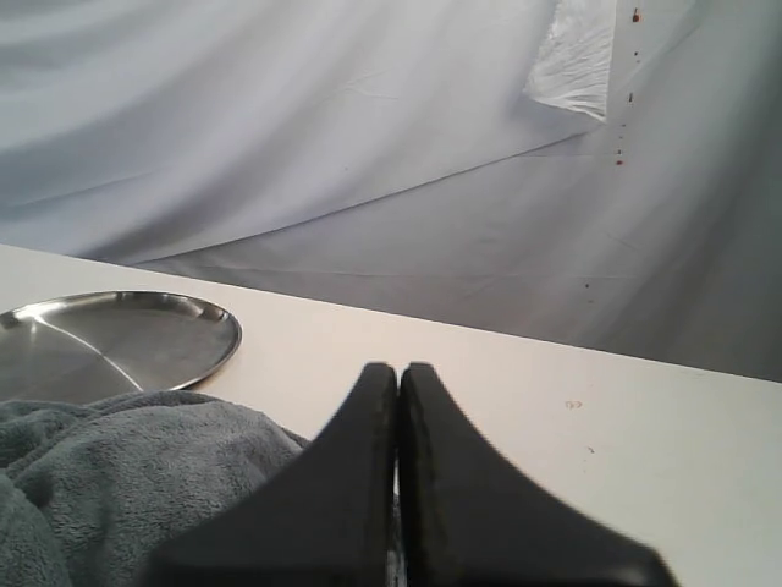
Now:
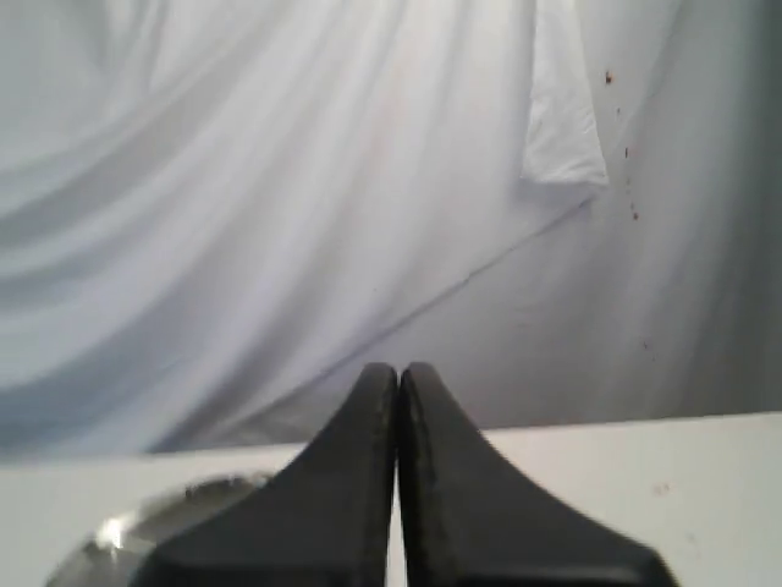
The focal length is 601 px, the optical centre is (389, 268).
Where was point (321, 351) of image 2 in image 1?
[276, 210]
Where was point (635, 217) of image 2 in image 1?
[619, 163]
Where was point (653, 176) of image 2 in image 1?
[648, 129]
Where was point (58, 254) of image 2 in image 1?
[19, 29]
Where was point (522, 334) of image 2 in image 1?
[474, 247]
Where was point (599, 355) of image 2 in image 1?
[539, 285]
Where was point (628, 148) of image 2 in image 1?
[633, 94]
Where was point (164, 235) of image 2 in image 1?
[139, 41]
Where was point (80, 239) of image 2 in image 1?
[46, 18]
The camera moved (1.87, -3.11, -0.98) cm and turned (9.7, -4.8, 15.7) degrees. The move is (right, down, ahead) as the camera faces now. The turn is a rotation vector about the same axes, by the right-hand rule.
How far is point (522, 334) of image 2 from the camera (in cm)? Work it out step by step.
Same point in image 1: (474, 247)
Lens distortion: small
Without the rotation = (474, 247) rotated by (-9.7, 4.8, -15.7) degrees = (531, 319)
Shift in y = 319 − 334 = -15 px
Pixels from centre = 319 − 268 = 51 px
Depth = (focal length × move down − pixels from centre × move ahead) ÷ shift = (601 × (-3.11) − 51 × (-0.98)) ÷ (-15) = (-1869.11 − (-49.98)) ÷ (-15) = -1819.13 ÷ (-15) = 121.3 cm
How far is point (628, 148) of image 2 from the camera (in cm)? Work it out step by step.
Same point in image 1: (633, 94)
Lens distortion: small
Without the rotation = (633, 94) rotated by (-9.7, 4.8, -15.7) degrees = (638, 130)
Shift in y = 130 − 148 = -18 px
Pixels from centre = 130 − 268 = -138 px
Depth = (focal length × move down − pixels from centre × move ahead) ÷ shift = (601 × (-3.11) − (-138) × (-0.98)) ÷ (-18) = (-1869.11 − 135.24) ÷ (-18) = -2004.35 ÷ (-18) = 111.4 cm
